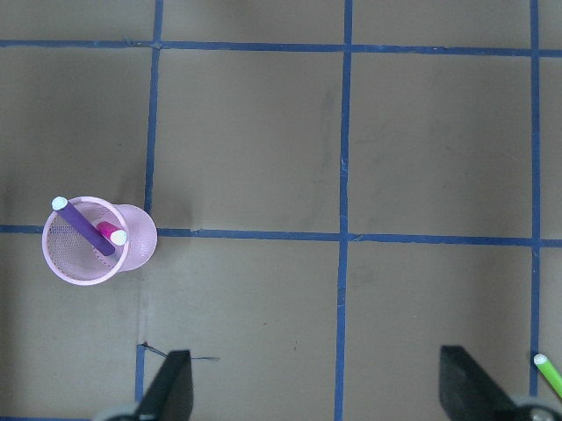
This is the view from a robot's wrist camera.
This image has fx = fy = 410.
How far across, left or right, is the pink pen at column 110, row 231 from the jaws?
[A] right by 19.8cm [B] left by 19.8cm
B
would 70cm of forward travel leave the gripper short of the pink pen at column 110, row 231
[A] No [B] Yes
A
